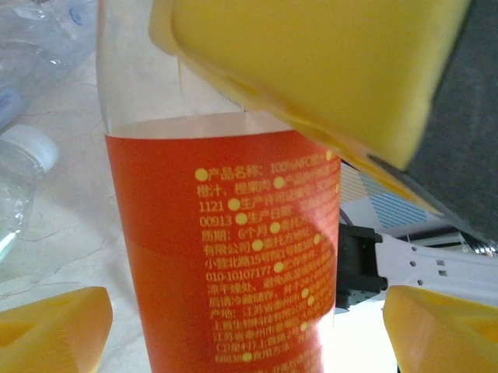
Aligning with the orange-labelled bottle @ column 226, row 233. Lateral correction? Vertical correction?
(A) left: 0.00 m, up: 0.04 m
(B) left: 0.00 m, down: 0.04 m
Answer:
(A) left: 0.00 m, up: 0.04 m
Camera-to-orange-labelled bottle @ column 226, row 233 range?
(A) 0.06 m
(B) 0.10 m
Answer:
(A) 0.06 m
